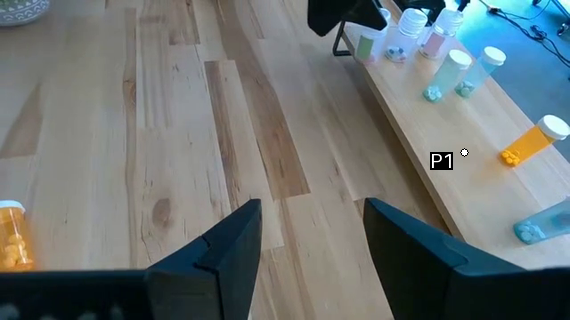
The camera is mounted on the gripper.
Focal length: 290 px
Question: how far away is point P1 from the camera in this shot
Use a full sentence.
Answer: From the lens, point P1 is about 33.0cm away.

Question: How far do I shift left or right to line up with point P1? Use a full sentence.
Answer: To line the gripper up with point P1, it needs to move 18.9cm to the right.

